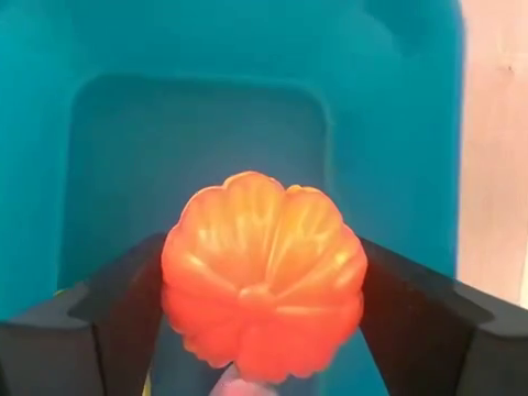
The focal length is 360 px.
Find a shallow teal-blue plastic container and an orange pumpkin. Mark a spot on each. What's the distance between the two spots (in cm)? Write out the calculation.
Shallow teal-blue plastic container: at (99, 103), depth ≈ 14.7 cm
Orange pumpkin: at (265, 259), depth ≈ 8.3 cm
Gap in the image plane ≈ 7.9 cm
Depth gap = 14.7 − 8.3 = 6.4 cm
Distance = √(gap in the image plane² + depth gap²) = √(7.9² + 6.4²) = 10.2 cm
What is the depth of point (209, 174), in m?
0.148
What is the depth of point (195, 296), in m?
0.086
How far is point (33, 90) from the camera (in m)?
0.123
